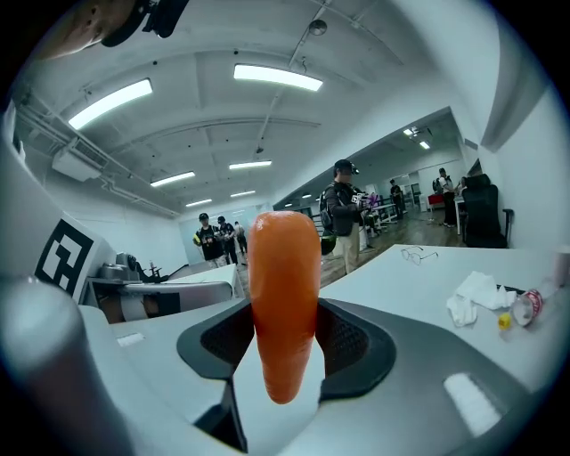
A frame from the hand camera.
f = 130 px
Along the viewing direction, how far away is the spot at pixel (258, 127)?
2868 millimeters

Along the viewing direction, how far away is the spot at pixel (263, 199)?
5897 millimeters

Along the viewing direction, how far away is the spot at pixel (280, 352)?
80 millimeters

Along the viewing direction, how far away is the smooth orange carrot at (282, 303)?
78 millimeters

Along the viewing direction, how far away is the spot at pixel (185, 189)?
4774 millimeters

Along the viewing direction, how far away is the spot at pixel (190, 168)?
3574 millimeters

